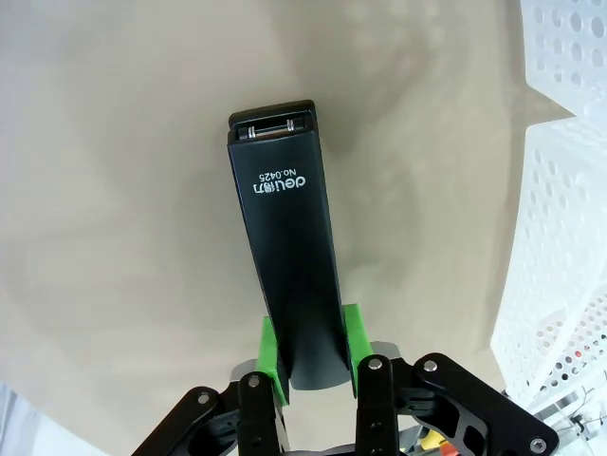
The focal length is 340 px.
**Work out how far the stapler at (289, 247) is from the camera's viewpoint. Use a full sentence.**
Seen from the camera, the stapler at (289, 247) lies at a depth of 11.1 centimetres.

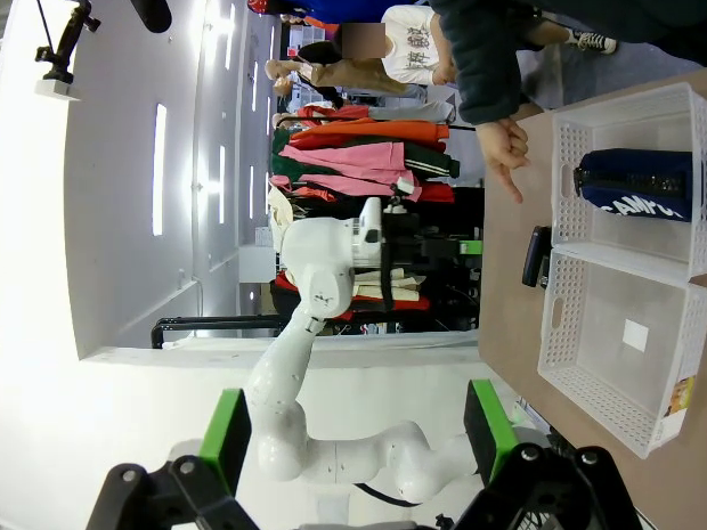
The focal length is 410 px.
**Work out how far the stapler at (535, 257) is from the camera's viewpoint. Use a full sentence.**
Seen from the camera, the stapler at (535, 257) lies at a depth of 71.3 centimetres.

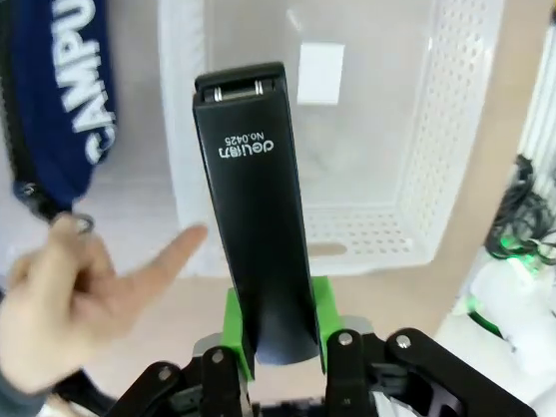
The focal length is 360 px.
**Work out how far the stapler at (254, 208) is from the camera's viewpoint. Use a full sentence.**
Seen from the camera, the stapler at (254, 208) lies at a depth of 10.9 centimetres.

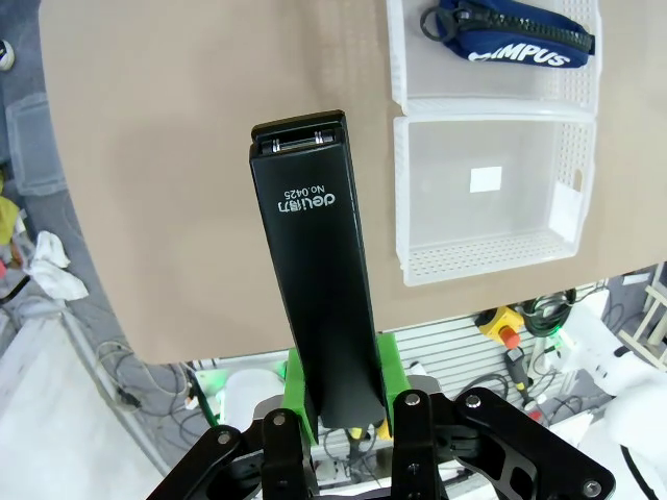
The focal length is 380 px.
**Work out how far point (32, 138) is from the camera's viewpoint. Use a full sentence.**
Seen from the camera, point (32, 138) lies at a depth of 108.2 centimetres.

